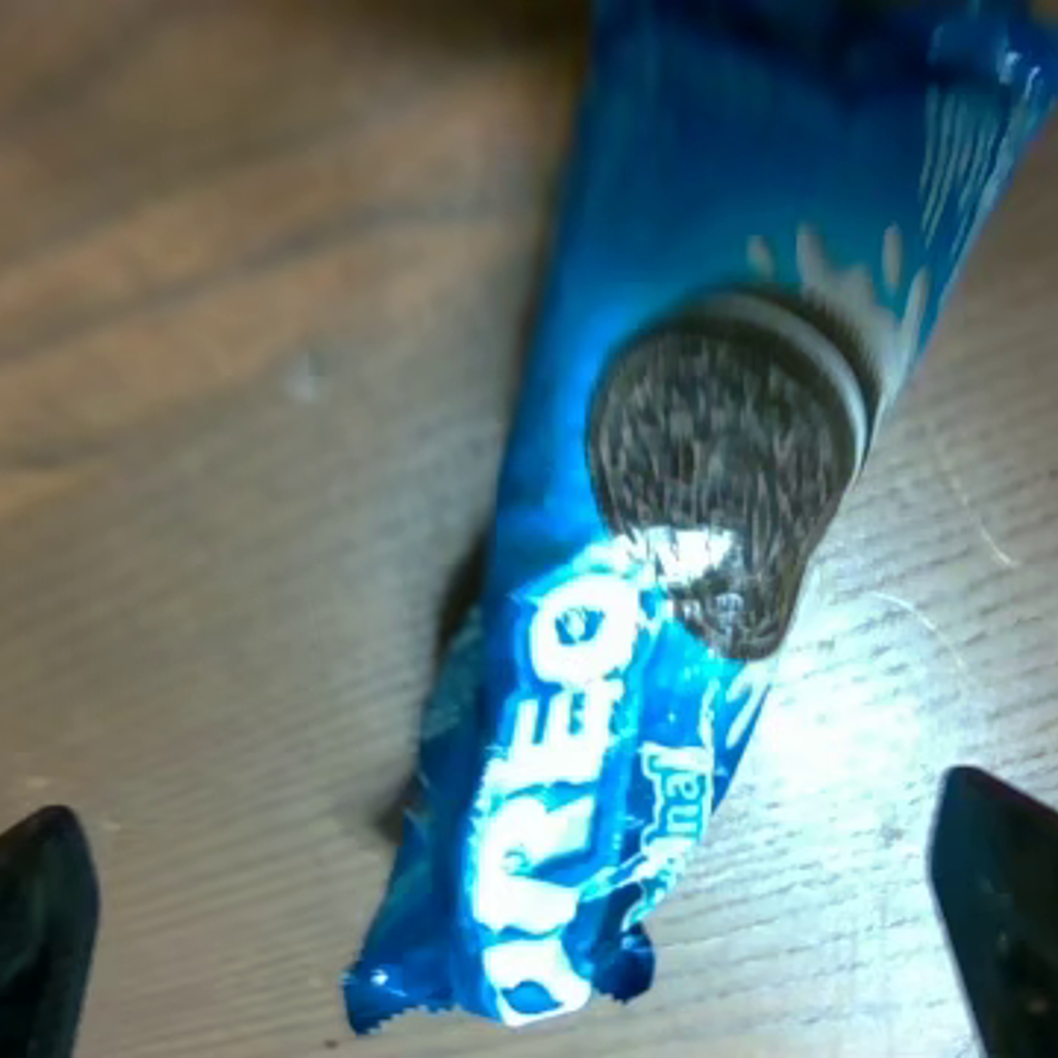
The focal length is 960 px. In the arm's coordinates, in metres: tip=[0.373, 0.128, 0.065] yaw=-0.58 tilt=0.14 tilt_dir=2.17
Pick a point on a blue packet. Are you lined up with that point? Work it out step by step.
Blue packet: at (806, 130)
Spot straight below the gripper: (521, 692)
Error right in the picture ≈ 0.030 m
Error up in the picture ≈ 0.070 m
Picture right, in the arm's axes = (cos(yaw), sin(yaw)) = (cos(-0.58), sin(-0.58)) = (0.836, -0.548)
Picture up, in the arm's axes = (-sin(yaw), cos(yaw)) = (0.548, 0.836)
Move = error right * picture right + error up * picture up = 0.030 * (0.836, -0.548) + 0.070 * (0.548, 0.836) = (0.063, 0.042) m
New position = tip + move = (0.373, 0.128) + (0.063, 0.042) = (0.436, 0.170) m
Length of the move = sqrt(0.063^2 + 0.042^2) = 0.076 m
Lined up (within 0.02 m)? 0.076 >= 0.02, so no
